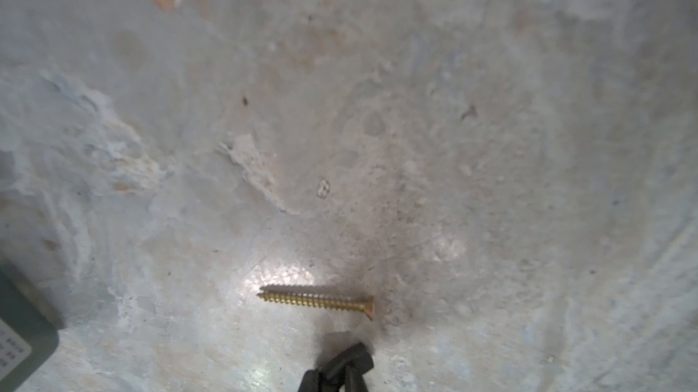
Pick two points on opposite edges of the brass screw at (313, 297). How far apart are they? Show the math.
True span ≈ 3.8 cm
Opposite edges: (260, 288), (373, 309)
Apparent span = √((373 - 260)² + (309 - 288)²) = 115 px
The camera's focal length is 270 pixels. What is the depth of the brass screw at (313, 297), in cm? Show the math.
Depth = focal length × true span / apparent span = 270 × 3.8 / 115 = 8.9 cm
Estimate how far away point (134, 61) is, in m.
0.064
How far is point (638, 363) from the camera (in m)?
0.091
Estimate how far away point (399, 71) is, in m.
0.060
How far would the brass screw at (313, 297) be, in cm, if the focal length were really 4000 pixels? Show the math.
Depth = focal length × true span / apparent span = 4000 × 3.8 / 115 = 132.2 cm
